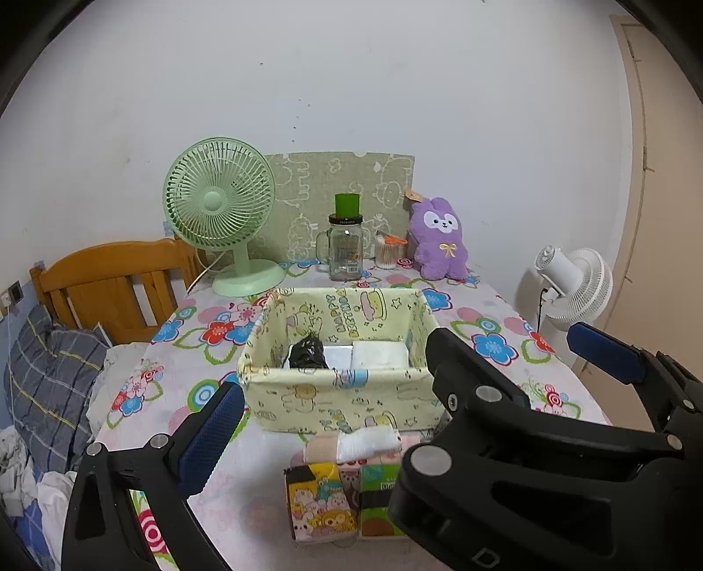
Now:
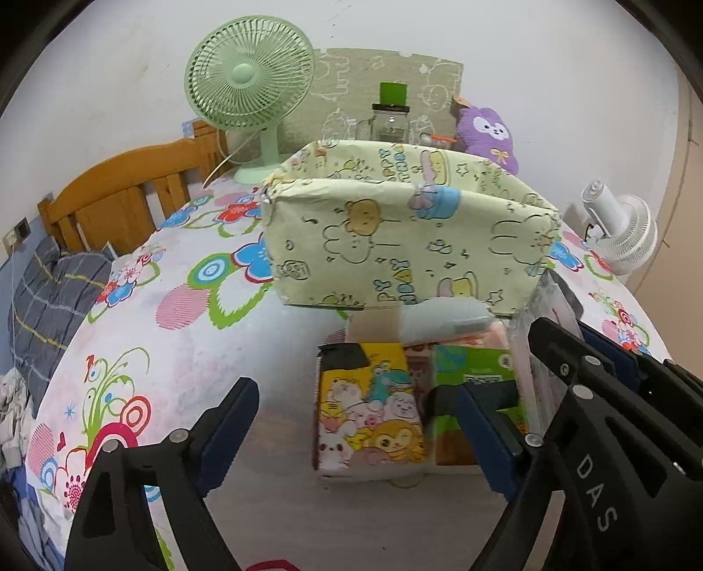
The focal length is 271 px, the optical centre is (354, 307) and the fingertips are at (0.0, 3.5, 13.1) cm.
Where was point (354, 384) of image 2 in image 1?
[308, 491]
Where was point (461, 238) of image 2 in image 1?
[375, 395]
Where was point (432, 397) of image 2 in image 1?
[358, 495]
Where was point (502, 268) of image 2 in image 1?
[412, 405]
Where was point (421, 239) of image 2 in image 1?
[346, 398]
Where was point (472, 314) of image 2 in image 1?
[386, 442]
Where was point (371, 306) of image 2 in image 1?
[320, 435]
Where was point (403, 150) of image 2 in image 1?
[345, 294]
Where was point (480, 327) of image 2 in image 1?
[392, 450]
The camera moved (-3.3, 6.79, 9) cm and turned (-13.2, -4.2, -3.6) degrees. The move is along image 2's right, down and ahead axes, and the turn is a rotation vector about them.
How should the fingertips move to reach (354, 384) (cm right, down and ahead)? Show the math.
Same point in image 1: (308, 491)
Lens distortion: too large to triangulate
Depth by eye ~ 13.4 cm
Right of the camera ~ 0.0 cm
Down from the camera ~ 4.0 cm
Offset = (right, down, depth) - fingertips = (0.0, 4.0, 13.4) - (0.0, 3.5, 13.1) = (0.0, 0.5, 0.3) cm
Between the fingers? yes
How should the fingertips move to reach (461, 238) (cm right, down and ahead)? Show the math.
Same point in image 1: (375, 395)
Lens distortion: too large to triangulate
Depth by eye ~ 15.4 cm
Right of the camera ~ 6.6 cm
Down from the camera ~ -4.2 cm
Offset = (right, down, depth) - fingertips = (6.6, -4.2, 15.4) - (0.0, 3.5, 13.1) = (6.6, -7.7, 2.3) cm
Between the fingers? no
